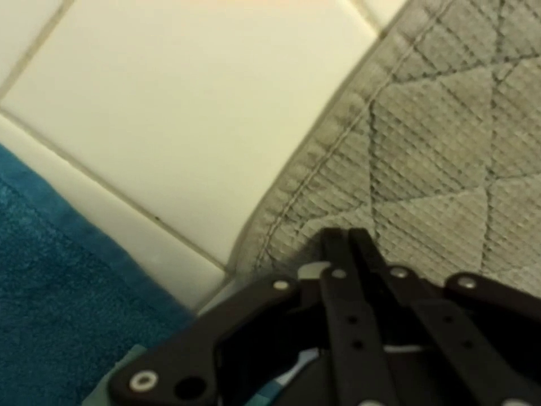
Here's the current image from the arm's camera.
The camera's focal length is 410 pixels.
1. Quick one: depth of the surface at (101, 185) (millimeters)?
Approx. 161 mm
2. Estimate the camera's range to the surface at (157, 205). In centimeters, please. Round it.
Approx. 17 cm
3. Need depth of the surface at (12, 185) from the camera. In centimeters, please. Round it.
Approx. 15 cm
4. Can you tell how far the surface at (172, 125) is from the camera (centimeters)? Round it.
Approx. 15 cm
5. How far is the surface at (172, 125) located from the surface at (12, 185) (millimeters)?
Approx. 64 mm
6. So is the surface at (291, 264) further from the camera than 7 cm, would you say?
Yes
